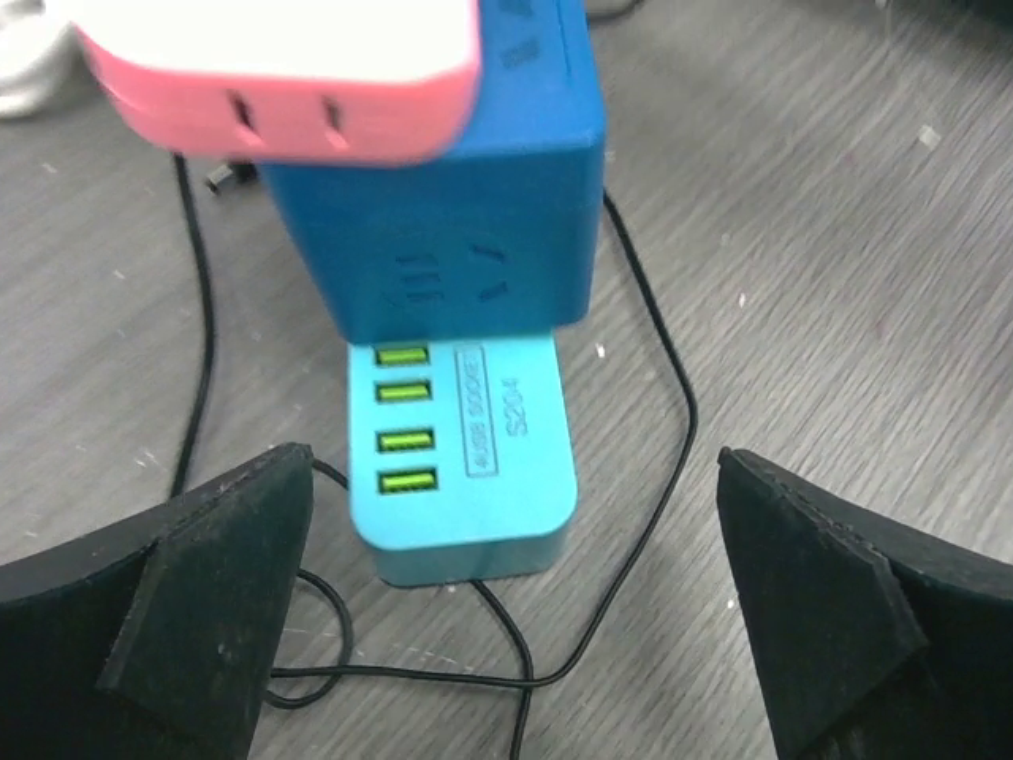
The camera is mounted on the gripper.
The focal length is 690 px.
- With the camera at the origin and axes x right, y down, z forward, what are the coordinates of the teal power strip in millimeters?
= (-13, 20, 147)
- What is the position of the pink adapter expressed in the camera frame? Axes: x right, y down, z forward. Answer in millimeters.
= (-36, -41, 92)
